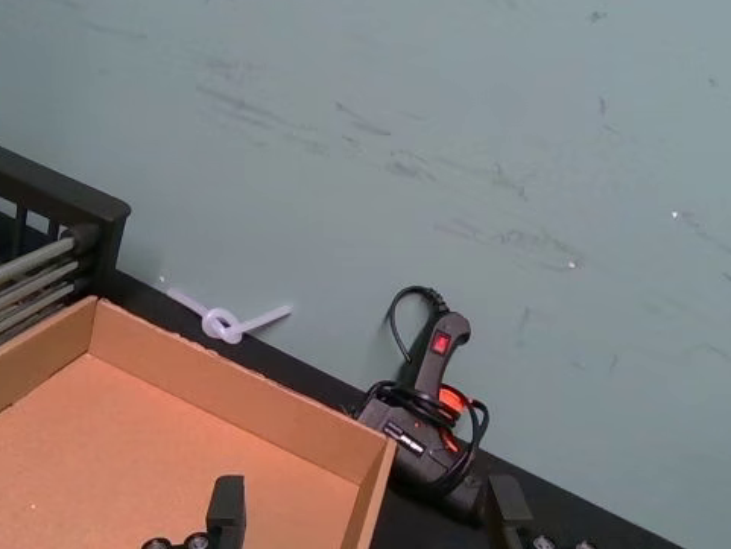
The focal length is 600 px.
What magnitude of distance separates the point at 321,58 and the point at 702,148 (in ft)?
0.734

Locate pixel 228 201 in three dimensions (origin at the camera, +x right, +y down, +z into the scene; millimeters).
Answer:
(-97, -51, 424)

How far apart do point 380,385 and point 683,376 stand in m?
0.187

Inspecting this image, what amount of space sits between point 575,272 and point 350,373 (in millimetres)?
170

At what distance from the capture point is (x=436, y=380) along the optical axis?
1.189 ft

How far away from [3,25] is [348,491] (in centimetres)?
41.2

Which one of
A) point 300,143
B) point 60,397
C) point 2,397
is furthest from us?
point 300,143

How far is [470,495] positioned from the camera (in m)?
0.340

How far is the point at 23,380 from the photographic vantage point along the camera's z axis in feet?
1.007

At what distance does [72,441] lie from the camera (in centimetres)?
29.6

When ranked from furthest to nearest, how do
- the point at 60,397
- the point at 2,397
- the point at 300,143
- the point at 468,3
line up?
the point at 300,143, the point at 468,3, the point at 60,397, the point at 2,397

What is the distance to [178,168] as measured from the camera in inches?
16.87

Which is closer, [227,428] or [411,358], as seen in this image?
[227,428]

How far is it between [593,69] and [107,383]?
32.8 centimetres

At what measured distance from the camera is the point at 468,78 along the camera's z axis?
355 millimetres

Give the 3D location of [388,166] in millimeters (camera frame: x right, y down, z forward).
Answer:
(14, -68, 384)

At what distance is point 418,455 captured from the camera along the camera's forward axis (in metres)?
0.343

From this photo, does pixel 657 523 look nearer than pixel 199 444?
No

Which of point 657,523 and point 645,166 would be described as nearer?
point 645,166

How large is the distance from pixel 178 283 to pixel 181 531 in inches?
8.86

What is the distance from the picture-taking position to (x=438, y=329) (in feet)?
1.228

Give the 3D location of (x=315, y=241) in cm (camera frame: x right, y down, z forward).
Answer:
(-3.5, -2.3, 41.4)

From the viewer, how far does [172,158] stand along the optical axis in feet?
1.403
